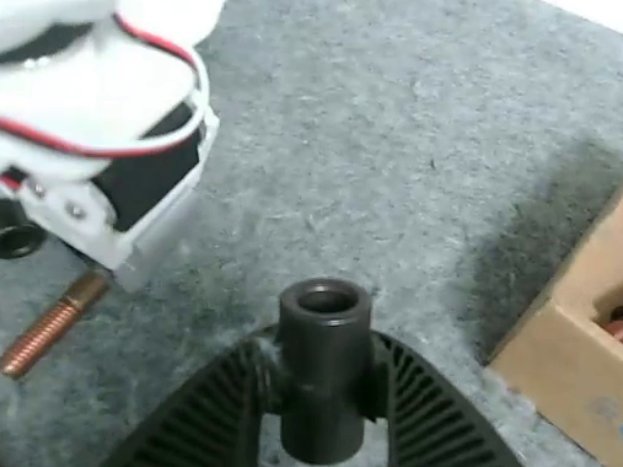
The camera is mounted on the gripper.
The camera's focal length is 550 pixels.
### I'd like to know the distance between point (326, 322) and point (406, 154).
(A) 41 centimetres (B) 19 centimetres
B

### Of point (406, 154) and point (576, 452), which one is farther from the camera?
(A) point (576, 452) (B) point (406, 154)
B

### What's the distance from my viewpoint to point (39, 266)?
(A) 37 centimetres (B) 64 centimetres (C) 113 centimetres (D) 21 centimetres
D

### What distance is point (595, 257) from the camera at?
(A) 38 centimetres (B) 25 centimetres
B

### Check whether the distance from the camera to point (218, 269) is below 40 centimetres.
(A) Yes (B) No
A

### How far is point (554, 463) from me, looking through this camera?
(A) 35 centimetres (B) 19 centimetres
B

